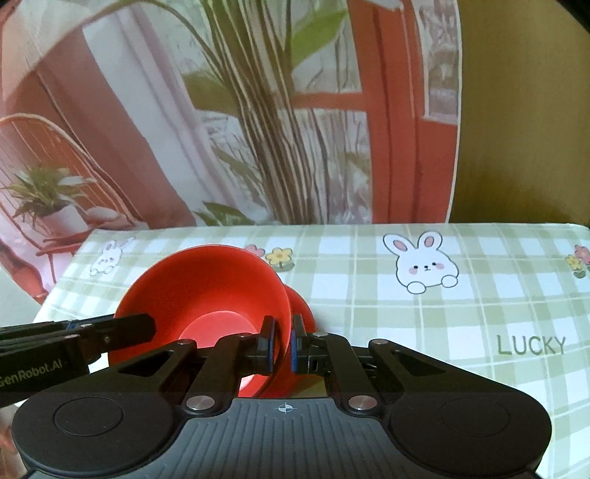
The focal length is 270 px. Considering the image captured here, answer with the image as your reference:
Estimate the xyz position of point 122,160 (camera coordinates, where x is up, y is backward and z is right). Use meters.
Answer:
(0.147, -0.344, -0.239)

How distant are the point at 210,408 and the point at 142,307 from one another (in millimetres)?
129

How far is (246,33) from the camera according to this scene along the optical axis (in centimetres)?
19.7

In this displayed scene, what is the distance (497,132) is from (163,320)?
37.9 cm

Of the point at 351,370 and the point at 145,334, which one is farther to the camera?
the point at 145,334

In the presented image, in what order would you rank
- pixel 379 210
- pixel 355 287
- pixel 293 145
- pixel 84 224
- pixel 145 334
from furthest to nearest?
pixel 84 224 > pixel 379 210 > pixel 293 145 > pixel 355 287 > pixel 145 334

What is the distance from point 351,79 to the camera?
22.4 cm

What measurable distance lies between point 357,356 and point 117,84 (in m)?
0.365

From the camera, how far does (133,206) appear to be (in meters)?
0.432

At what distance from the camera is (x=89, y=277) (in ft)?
1.220

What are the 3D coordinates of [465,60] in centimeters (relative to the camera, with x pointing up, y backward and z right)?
(19.6, -17.3, 18.1)

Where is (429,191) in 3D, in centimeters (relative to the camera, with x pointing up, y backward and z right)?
(8.3, -29.7, 18.0)

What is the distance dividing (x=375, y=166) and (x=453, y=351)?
0.215 metres

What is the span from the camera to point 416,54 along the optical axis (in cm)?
18.5

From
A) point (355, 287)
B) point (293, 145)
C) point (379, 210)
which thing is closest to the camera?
point (355, 287)

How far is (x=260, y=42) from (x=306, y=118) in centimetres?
9.8

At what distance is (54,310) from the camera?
337 millimetres

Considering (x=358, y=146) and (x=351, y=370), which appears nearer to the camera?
(x=351, y=370)

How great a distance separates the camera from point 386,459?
0.038 m

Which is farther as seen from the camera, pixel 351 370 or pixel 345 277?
pixel 345 277

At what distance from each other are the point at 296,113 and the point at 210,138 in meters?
0.111

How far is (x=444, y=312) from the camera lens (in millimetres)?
221

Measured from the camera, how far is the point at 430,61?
18.6 centimetres
